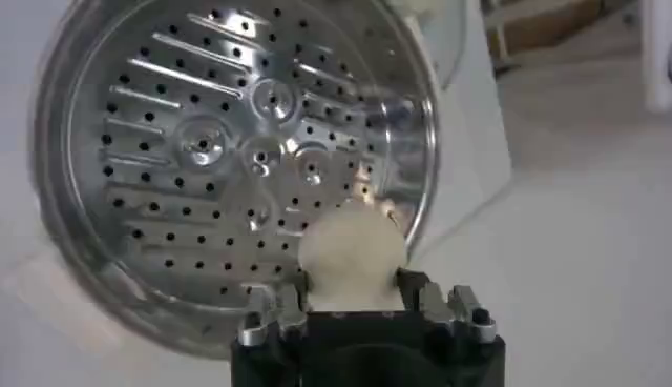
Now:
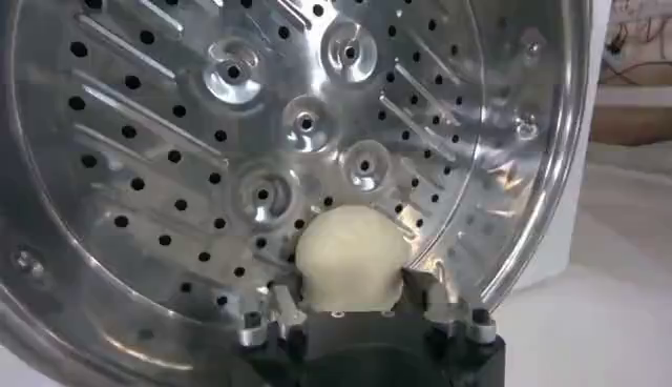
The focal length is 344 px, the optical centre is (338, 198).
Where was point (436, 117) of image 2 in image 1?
[348, 116]
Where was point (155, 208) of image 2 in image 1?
[187, 247]
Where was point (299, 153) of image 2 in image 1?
[263, 177]
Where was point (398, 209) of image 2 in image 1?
[346, 187]
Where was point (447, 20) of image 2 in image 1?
[331, 51]
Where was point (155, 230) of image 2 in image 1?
[192, 261]
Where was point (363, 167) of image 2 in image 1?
[310, 169]
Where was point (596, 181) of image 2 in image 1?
[531, 87]
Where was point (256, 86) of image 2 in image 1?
[220, 147]
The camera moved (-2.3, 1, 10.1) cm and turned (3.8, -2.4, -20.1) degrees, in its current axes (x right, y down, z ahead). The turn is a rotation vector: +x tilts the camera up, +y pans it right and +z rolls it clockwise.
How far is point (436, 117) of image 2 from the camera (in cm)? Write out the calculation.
In image 1: (348, 116)
Lens distortion: small
Corrected for the turn = (348, 116) rotated by (-3.8, 2.4, 20.1) degrees = (385, 150)
Shift in x = 385 - 436 = -51 px
Pixels from centre = 385 - 338 = 47 px
Depth = (focal length × move right - pixels from centre × move ahead) / shift = (344 × (-2.3) - 47 × 10.1) / (-51) = (-791.2 - 474.7) / (-51) = -1265.9 / (-51) = 24.8 cm
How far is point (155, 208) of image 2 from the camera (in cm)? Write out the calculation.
In image 1: (187, 247)
Lens distortion: small
Corrected for the turn = (187, 247) rotated by (-3.8, 2.4, 20.1) degrees = (191, 217)
Shift in x = 191 - 155 = 36 px
Pixels from centre = 191 - 338 = -147 px
Depth = (focal length × move right - pixels from centre × move ahead) / shift = (344 × (-2.3) - (-147) × 10.1) / 36 = (-791.2 - (-1484.7)) / 36 = 693.5 / 36 = 19.3 cm
